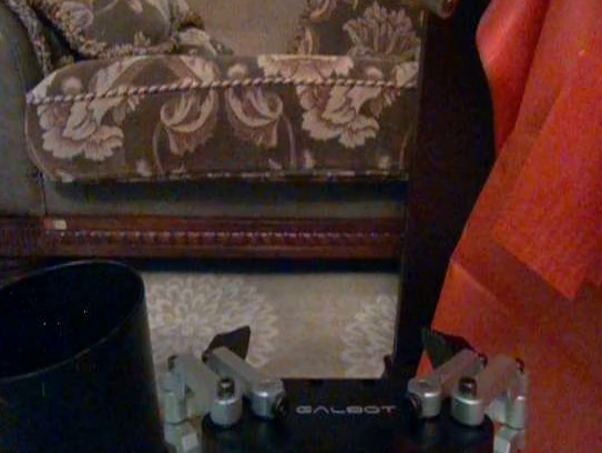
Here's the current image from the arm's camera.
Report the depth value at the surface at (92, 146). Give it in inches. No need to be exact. Close to 34 inches.
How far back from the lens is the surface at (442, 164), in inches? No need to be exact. The surface at (442, 164) sits about 23 inches away.
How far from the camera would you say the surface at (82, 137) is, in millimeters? The surface at (82, 137) sits about 854 millimeters away.
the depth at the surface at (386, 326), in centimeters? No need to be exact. 90 centimeters.
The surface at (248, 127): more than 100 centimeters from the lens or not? no
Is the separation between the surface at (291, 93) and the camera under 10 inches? no
